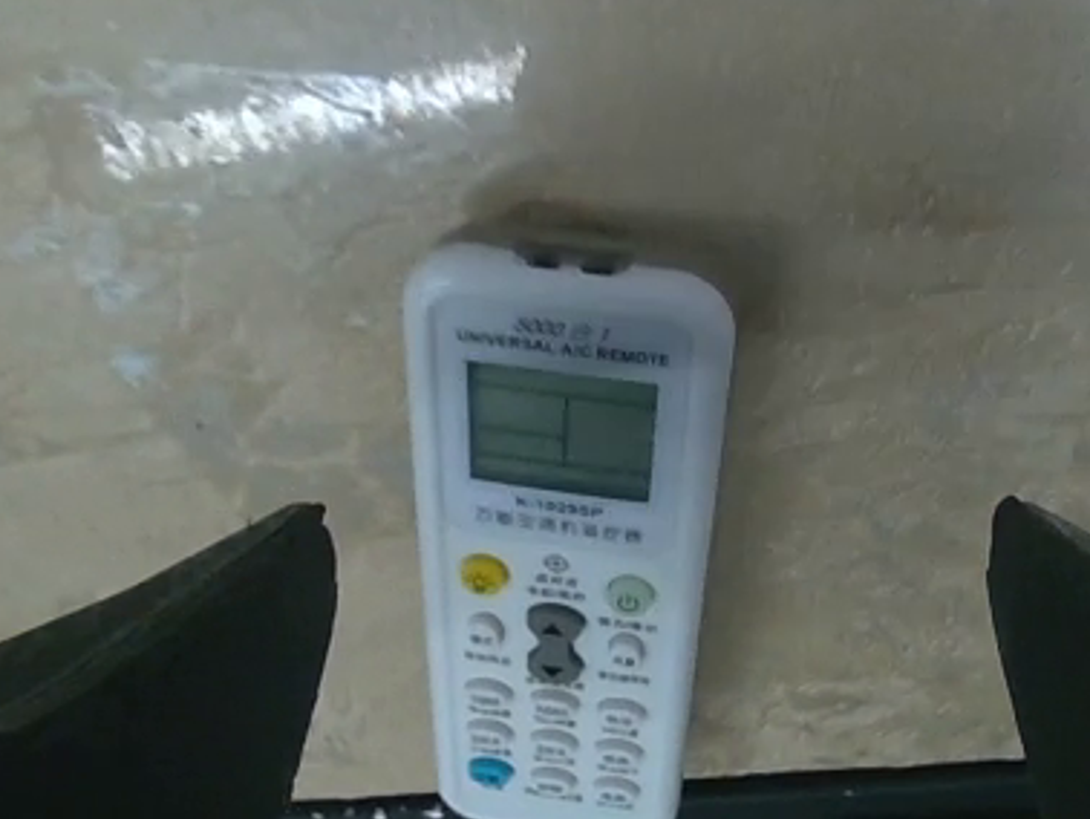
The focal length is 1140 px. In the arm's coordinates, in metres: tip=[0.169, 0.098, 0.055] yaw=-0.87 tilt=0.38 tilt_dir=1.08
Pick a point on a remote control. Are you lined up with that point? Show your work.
Remote control: at (566, 373)
Where the gripper would land: (683, 432)
Error right in the image ~ -0.017 m
Error up in the image ~ 0.009 m
Image right, in the arm's axes = (cos(yaw), sin(yaw)) = (cos(-0.87), sin(-0.87)) = (0.645, -0.764)
Image up, in the arm's axes = (-sin(yaw), cos(yaw)) = (0.764, 0.645)
Move = error right * image right + error up * image up = -0.017 * (0.645, -0.764) + 0.009 * (0.764, 0.645) = (-0.004, 0.019) m
New position = tip + move = (0.169, 0.098) + (-0.004, 0.019) = (0.165, 0.117) m
Length of the move = sqrt((-0.004)**2 + 0.019**2) = 0.019 m
Lined up (within 0.02 m)? 0.019 < 0.02, so yes
